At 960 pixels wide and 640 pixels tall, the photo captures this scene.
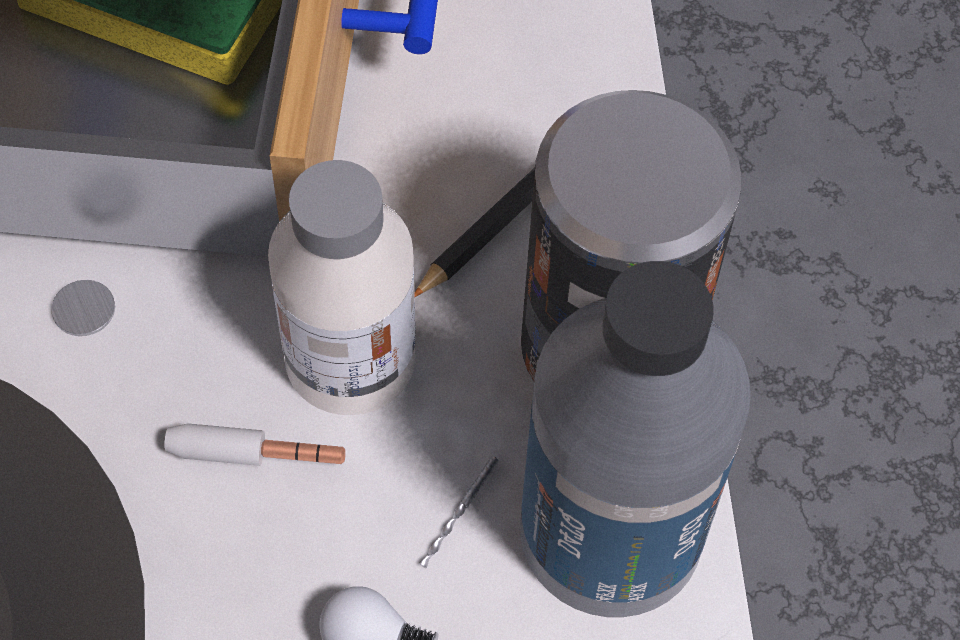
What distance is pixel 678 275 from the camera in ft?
1.662

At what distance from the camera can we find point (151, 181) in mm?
648

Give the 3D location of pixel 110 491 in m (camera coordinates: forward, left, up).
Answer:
(0.628, 0.129, -0.060)

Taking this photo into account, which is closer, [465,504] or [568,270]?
[568,270]

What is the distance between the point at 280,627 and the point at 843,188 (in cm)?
99.7

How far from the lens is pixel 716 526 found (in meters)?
0.644

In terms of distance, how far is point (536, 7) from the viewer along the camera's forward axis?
0.757 m

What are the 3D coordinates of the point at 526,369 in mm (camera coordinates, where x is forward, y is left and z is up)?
(673, -17, -19)

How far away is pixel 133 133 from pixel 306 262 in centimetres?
15.4

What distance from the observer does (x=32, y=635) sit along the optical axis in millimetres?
613

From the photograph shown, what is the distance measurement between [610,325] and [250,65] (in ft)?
0.921

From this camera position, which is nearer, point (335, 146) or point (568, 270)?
point (568, 270)

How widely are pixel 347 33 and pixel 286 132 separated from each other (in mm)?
102

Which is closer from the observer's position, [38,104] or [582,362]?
[582,362]

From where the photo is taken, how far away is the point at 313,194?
581 millimetres

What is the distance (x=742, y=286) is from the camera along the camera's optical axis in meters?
1.472

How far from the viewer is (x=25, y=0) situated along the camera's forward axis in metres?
0.729

